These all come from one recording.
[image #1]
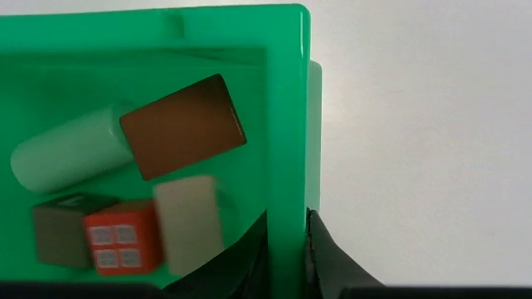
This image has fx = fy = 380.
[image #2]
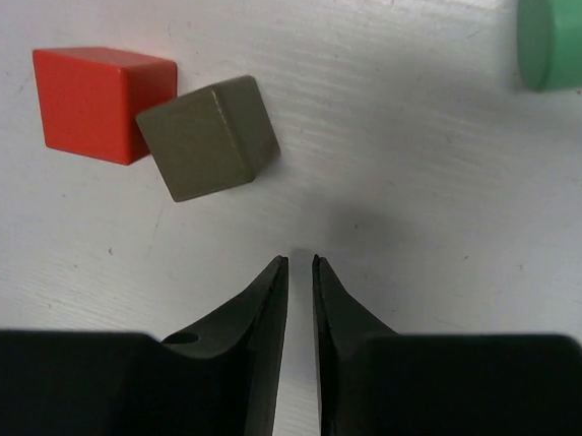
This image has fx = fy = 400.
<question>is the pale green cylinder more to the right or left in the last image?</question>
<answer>right</answer>
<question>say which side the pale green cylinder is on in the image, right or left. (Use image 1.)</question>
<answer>left</answer>
